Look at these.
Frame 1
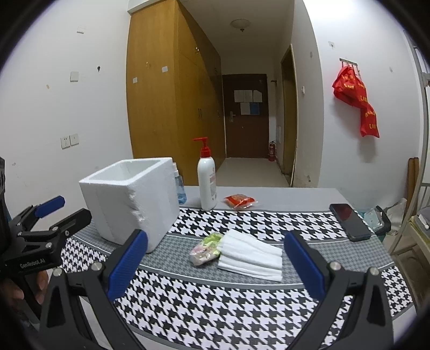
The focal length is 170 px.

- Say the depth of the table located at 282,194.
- 51.8 centimetres from the camera.
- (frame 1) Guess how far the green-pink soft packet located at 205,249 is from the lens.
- The camera is 28.1 centimetres from the green-pink soft packet located at 205,249.
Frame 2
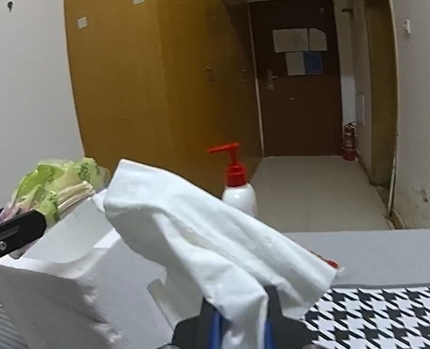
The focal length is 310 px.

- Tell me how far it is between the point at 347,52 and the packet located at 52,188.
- Around 380.4 centimetres.
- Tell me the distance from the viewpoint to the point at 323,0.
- The depth is 312.7 centimetres.
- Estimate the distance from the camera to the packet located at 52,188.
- Depth: 19.0 centimetres.
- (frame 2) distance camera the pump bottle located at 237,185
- It's 37.9 centimetres away.
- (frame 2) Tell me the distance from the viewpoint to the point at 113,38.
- About 140.1 centimetres.
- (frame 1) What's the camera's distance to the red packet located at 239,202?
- 45.2 centimetres, roughly.
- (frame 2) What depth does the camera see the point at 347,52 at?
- Roughly 325.1 centimetres from the viewpoint.
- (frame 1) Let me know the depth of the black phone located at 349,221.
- Looks like 31.7 centimetres.
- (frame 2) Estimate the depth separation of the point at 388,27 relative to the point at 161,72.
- Approximately 70.6 centimetres.
